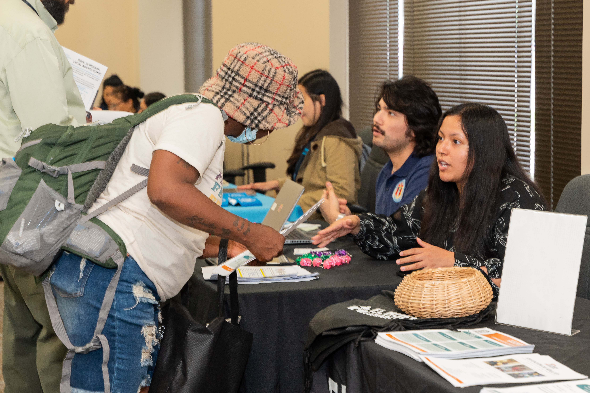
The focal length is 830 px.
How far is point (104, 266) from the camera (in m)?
1.779
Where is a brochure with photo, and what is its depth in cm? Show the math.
Pixel: (501, 370)
Endpoints: (422, 359), (586, 376)
Apparent size = √((586 - 422)² + (376 - 359)²) = 165 px
Actual size ≈ 30.8 cm
Depth = focal length × actual size / apparent size = 830 × 30.8 / 165 = 154.9 cm
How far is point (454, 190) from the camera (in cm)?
235.7
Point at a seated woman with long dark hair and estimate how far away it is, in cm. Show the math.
Pixel: (453, 201)
Endpoints: (375, 257), (513, 151)
Apparent size = √((513 - 375)² + (257 - 151)²) = 174 px
Actual size ≈ 47.3 cm
Depth = focal length × actual size / apparent size = 830 × 47.3 / 174 = 225.6 cm
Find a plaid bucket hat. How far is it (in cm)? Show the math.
Pixel: (256, 87)
Endpoints: (218, 69), (301, 108)
Apparent size = √((301 - 218)² + (108 - 69)²) = 92 px
Actual size ≈ 21.2 cm
Depth = focal length × actual size / apparent size = 830 × 21.2 / 92 = 191.3 cm
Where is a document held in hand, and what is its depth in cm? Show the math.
Pixel: (249, 256)
Endpoints: (215, 273), (323, 203)
Apparent size = √((323 - 215)² + (273 - 203)²) = 129 px
Actual size ≈ 29.8 cm
Depth = focal length × actual size / apparent size = 830 × 29.8 / 129 = 191.7 cm
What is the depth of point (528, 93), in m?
3.157
